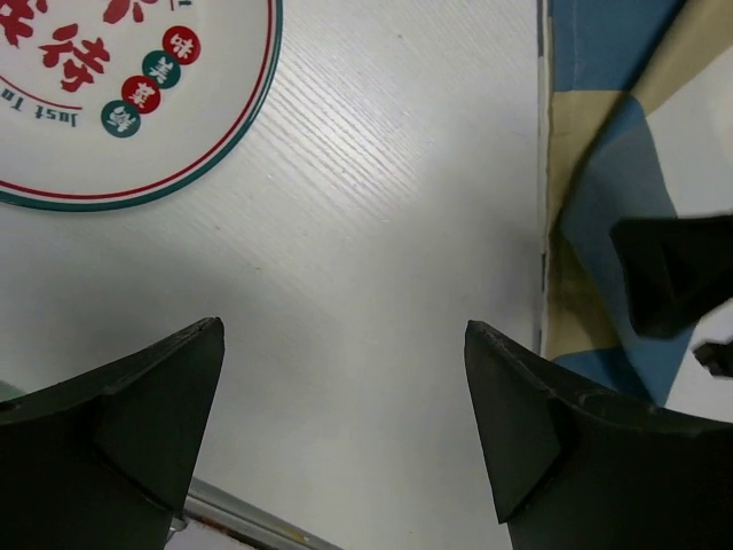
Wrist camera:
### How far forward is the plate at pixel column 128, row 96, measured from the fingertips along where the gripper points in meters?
0.137 metres along the approach axis.

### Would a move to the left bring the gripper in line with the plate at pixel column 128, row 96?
Yes

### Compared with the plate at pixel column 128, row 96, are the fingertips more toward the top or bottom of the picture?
The fingertips are nearer the bottom of the picture than the plate at pixel column 128, row 96.

